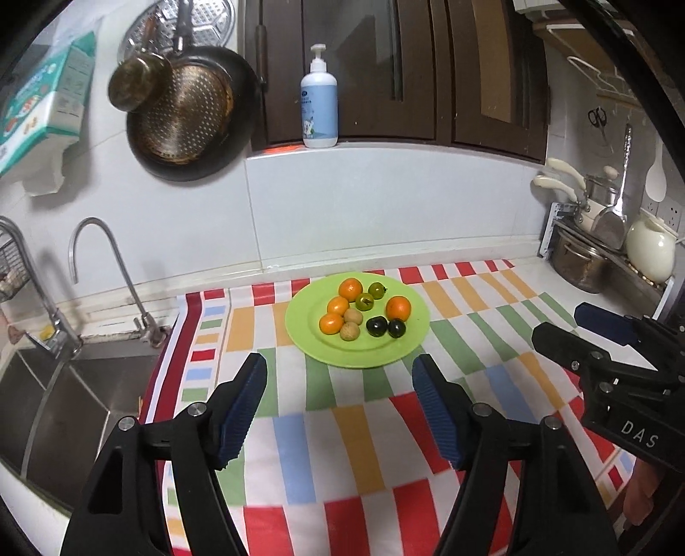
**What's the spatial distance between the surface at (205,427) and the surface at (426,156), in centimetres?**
48.8 cm.

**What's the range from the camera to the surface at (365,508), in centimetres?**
18.3 cm.

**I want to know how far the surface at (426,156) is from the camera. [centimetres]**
41.0 cm.

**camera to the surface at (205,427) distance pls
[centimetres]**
6.8 cm.

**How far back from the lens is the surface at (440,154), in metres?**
0.411 m.

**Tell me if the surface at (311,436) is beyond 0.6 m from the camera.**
No.

